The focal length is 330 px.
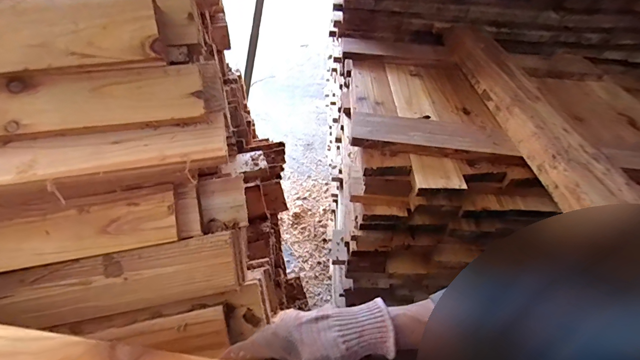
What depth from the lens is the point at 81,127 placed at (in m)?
0.388

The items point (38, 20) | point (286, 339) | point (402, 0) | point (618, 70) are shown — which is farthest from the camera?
point (618, 70)

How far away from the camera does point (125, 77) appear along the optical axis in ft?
1.321

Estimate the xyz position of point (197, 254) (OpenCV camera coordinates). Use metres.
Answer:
(-0.151, 0.091, 0.411)

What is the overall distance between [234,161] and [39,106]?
1.137 feet

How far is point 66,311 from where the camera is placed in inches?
15.82

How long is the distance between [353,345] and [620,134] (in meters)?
0.618

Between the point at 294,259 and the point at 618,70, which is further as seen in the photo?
the point at 294,259

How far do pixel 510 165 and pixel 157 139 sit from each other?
497 mm

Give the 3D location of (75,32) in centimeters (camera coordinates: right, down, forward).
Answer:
(-27.0, -16.3, 37.0)

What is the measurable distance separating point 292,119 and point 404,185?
6.868ft

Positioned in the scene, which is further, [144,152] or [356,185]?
[356,185]

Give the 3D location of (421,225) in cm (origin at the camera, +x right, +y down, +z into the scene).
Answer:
(16.7, 7.5, 54.7)

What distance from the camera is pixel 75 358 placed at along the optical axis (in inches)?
11.83

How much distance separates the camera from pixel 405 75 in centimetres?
71.6

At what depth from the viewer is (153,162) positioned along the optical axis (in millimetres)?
384

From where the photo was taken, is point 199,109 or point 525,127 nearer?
point 199,109

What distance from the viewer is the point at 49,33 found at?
36.5 centimetres

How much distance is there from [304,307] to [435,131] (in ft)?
1.558

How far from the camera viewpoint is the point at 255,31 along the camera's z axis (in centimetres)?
150.1

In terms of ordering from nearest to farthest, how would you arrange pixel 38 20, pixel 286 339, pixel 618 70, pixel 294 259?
pixel 286 339
pixel 38 20
pixel 618 70
pixel 294 259

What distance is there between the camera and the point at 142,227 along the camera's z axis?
404 millimetres

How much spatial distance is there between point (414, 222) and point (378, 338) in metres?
0.267
